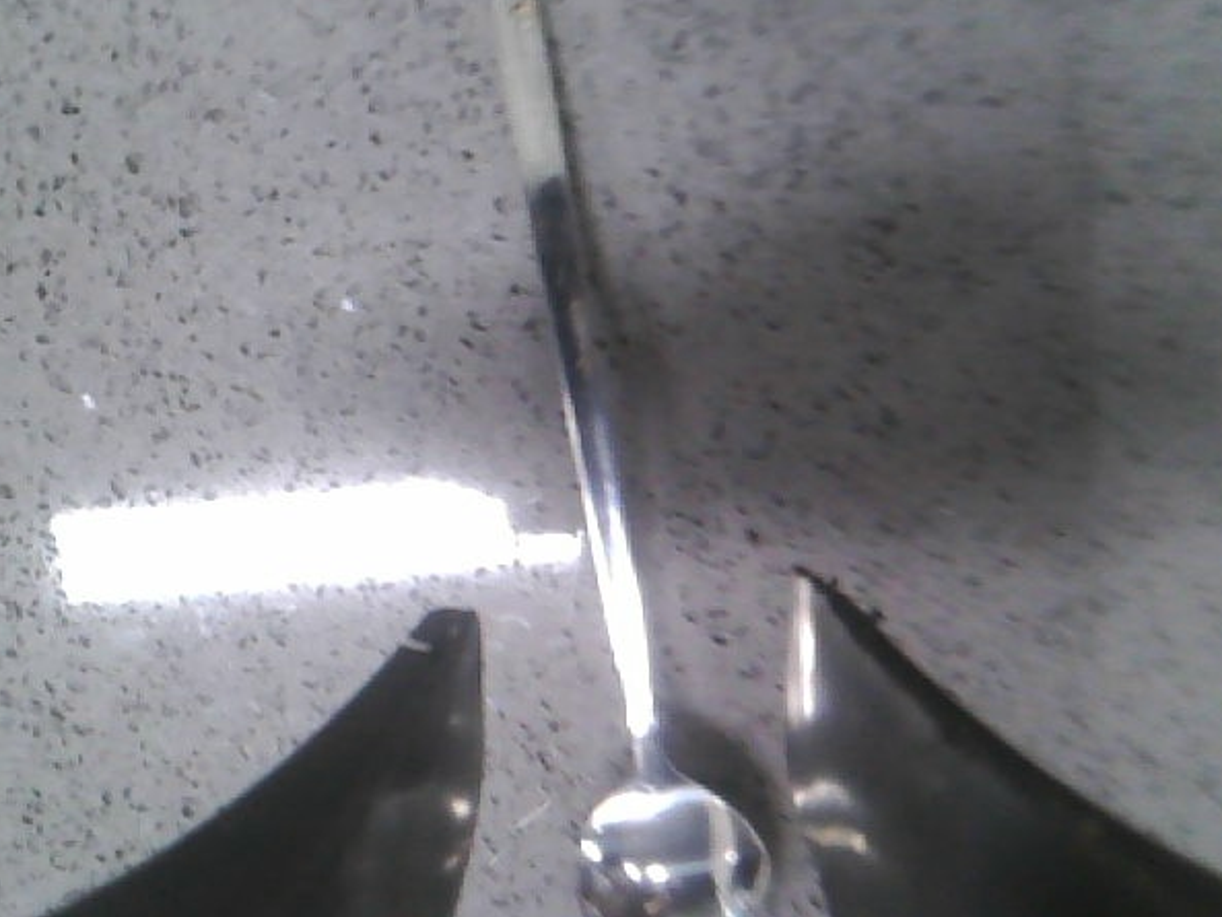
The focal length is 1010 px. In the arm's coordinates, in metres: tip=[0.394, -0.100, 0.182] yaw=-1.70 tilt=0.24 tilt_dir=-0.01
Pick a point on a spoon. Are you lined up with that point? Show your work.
Spoon: at (670, 852)
Spot straight below the gripper: (653, 522)
Offset right in the picture ≈ 0.003 m
Offset up in the picture ≈ -0.066 m
Picture right, in the arm's axes = (cos(yaw), sin(yaw)) = (cos(-1.70), sin(-1.70)) = (-0.129, -0.992)
Picture up, in the arm's axes = (-sin(yaw), cos(yaw)) = (0.992, -0.129)
Move = offset right × picture right + offset up × picture up = 0.003 × (-0.129, -0.992) + (-0.066) × (0.992, -0.129) = (-0.066, 0.006) m
Target = tip + move = (0.394, -0.100) + (-0.066, 0.006) = (0.328, -0.094) m
Distance to move = √((-0.066)² + 0.006²) = 0.066 m
Lined up (within 0.02 m)? 0.066 ≥ 0.02, so no
